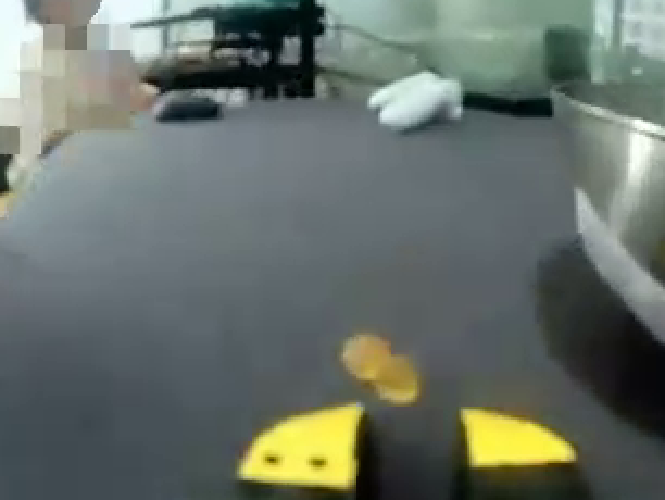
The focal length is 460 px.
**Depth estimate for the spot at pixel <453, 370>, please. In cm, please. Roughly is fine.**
15 centimeters

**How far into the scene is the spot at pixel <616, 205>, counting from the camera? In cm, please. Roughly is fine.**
11 centimeters

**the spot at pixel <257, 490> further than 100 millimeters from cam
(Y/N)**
N

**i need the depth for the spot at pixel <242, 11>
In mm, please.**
755 millimeters

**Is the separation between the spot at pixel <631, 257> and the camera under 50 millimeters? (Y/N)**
N

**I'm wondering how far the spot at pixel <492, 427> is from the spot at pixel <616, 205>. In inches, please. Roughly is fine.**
3 inches

